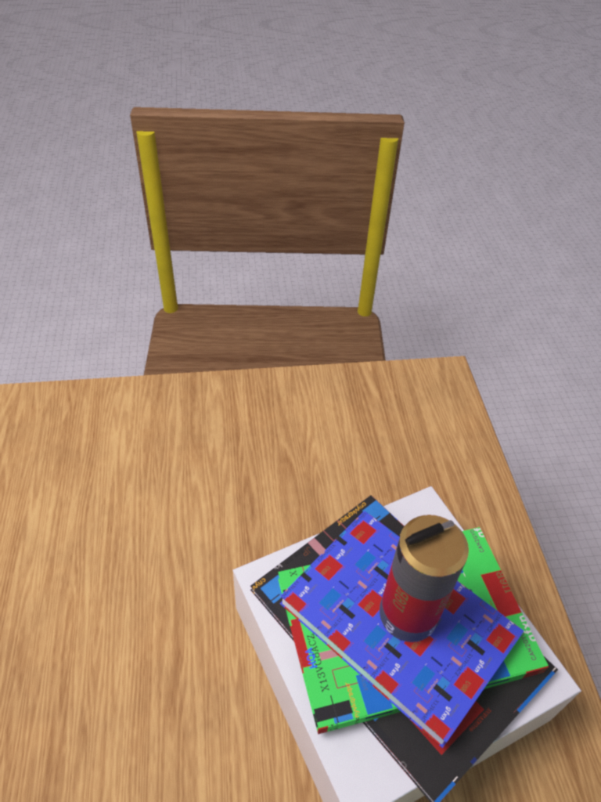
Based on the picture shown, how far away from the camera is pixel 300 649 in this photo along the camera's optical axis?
0.607 metres

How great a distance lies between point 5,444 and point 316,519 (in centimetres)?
42.6

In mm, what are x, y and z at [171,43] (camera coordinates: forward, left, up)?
(3275, 629, 1745)

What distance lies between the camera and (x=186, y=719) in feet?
2.210

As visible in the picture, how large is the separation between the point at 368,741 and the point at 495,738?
0.110 meters

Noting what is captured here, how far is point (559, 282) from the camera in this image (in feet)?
7.048

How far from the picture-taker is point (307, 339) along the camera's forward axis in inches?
49.83

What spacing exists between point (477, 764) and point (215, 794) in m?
0.255

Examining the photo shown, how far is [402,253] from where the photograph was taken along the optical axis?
2220 millimetres

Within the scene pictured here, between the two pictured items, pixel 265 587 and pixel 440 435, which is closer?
pixel 265 587

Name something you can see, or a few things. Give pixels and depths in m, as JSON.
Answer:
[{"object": "plug", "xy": [428, 532], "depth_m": 0.508}]

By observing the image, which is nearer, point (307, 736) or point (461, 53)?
point (307, 736)

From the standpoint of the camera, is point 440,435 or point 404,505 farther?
point 440,435

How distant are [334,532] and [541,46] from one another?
3541 millimetres

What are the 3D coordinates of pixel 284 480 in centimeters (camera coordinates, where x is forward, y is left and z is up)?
(86.8, 2.1, -10.3)

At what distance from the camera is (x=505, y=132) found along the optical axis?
9.176 feet

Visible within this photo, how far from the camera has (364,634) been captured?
601mm

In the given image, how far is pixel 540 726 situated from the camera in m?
0.680
